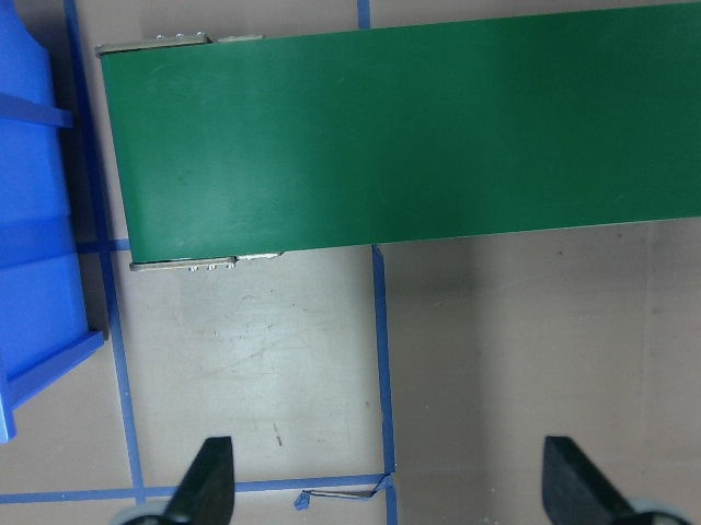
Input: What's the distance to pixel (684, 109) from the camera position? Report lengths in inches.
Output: 14.2 in.
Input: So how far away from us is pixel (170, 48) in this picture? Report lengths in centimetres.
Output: 35.2 cm.
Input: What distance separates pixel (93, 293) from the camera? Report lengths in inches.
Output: 17.7 in.
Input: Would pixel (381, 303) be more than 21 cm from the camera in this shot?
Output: Yep.
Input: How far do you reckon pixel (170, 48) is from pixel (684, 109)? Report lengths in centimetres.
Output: 36.5 cm.
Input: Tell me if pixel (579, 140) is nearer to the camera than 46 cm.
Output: Yep.
